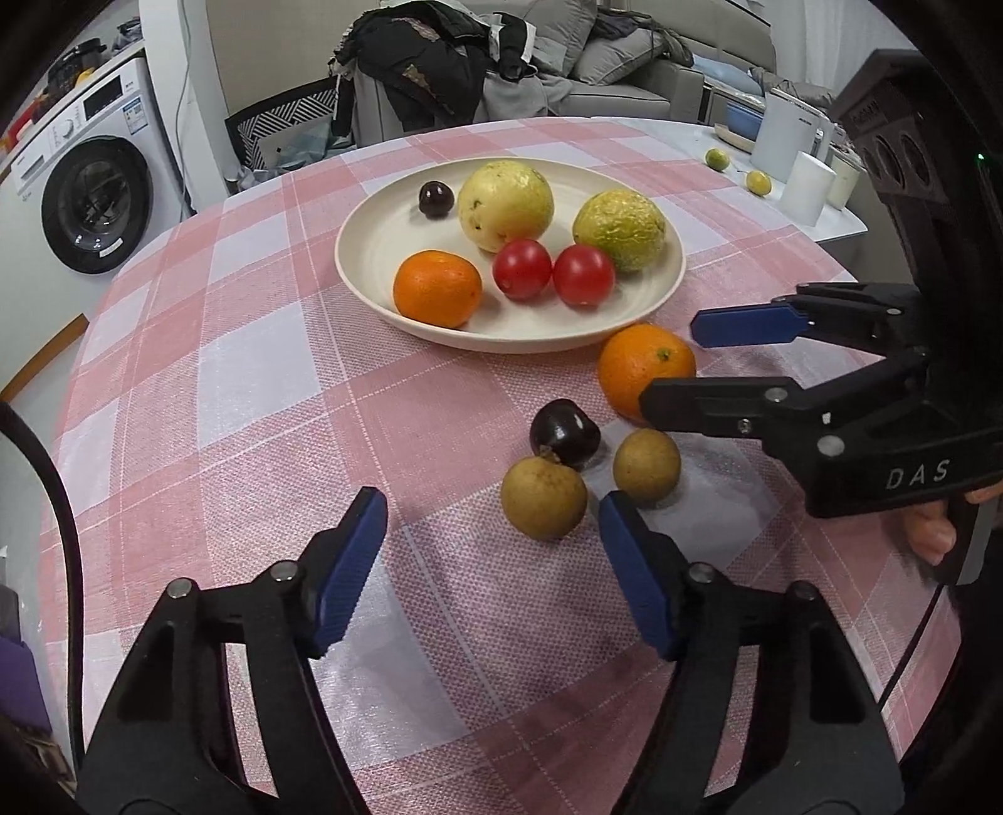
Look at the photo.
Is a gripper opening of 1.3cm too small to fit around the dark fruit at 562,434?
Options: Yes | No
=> Yes
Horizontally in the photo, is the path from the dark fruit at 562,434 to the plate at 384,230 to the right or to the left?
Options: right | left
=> left
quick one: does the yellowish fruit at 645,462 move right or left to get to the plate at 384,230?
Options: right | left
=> left
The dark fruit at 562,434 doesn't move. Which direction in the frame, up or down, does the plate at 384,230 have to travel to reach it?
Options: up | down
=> down
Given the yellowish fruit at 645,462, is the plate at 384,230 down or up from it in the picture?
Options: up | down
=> up
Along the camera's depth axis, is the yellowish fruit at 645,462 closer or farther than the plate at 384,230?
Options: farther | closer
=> closer
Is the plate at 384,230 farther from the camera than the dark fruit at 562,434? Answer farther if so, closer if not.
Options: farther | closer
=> farther
